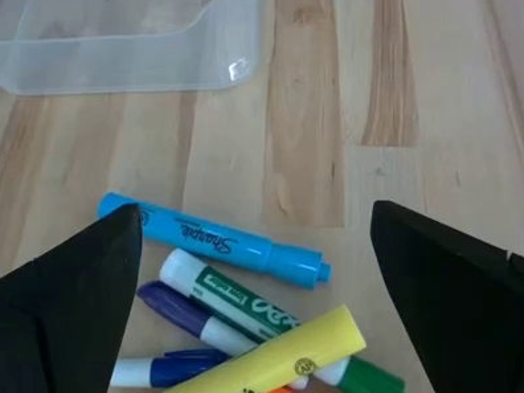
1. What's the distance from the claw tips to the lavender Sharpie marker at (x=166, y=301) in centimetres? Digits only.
11.6
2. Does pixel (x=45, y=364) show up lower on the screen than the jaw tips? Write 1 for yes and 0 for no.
1
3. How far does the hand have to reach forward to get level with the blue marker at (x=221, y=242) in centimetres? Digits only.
8.5
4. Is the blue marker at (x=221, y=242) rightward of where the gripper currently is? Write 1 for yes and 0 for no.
0
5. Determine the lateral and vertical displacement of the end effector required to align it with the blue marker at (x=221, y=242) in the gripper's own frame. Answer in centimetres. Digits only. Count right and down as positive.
(-1.3, 5.9)
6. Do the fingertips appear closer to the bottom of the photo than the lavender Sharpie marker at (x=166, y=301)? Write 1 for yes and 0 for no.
0
